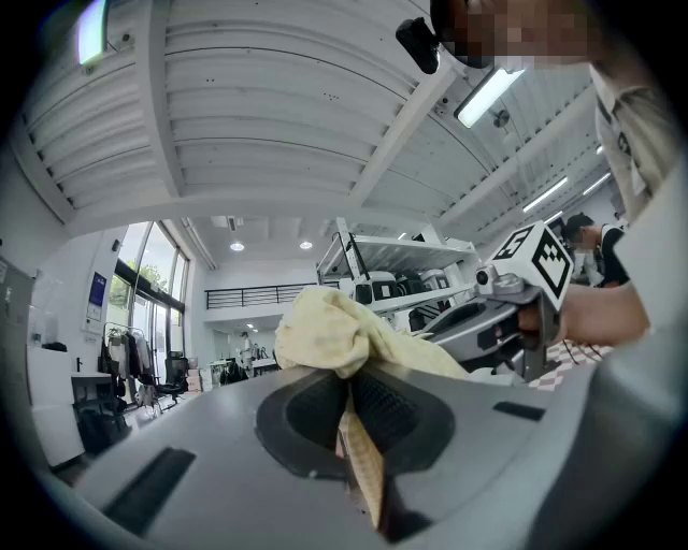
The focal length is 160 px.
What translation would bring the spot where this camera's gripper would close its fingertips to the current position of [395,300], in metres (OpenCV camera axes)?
(0.287, 0.097, 0.812)

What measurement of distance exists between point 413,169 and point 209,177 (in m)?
2.313

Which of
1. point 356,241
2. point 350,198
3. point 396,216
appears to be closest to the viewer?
point 356,241

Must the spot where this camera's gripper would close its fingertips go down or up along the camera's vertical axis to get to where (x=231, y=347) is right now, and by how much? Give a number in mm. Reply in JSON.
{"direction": "down", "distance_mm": 3643}

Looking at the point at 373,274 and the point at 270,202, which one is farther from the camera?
the point at 270,202

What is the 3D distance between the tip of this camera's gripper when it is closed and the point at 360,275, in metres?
0.781

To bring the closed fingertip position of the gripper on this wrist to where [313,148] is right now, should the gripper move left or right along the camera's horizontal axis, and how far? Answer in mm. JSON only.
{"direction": "left", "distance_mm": 305}

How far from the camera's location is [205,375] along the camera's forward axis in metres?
3.247

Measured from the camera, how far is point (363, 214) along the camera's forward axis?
2.049 metres

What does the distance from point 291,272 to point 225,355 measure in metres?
5.476

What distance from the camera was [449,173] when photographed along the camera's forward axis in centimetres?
185.1

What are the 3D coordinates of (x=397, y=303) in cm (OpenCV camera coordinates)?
(30.7, 16.9, 91.6)

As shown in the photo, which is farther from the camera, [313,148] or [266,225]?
[266,225]

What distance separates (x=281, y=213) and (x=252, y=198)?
356mm

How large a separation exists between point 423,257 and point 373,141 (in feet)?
4.180

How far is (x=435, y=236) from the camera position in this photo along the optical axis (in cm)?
248.6

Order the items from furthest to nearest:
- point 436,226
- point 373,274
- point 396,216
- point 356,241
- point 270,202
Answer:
point 436,226
point 396,216
point 270,202
point 373,274
point 356,241

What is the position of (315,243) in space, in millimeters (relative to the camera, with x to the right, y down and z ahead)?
(-1527, -1654, 8385)

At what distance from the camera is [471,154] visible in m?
1.528

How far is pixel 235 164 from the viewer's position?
122.0 cm

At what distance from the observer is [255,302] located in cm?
639.4

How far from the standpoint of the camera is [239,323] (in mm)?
6323

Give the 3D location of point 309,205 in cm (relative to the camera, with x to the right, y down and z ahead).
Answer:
(-39.1, -76.3, 169.3)

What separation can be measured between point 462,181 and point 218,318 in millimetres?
8456

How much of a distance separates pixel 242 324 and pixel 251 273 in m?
2.406

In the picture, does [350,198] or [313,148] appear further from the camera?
[350,198]

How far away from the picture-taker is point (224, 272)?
6272mm
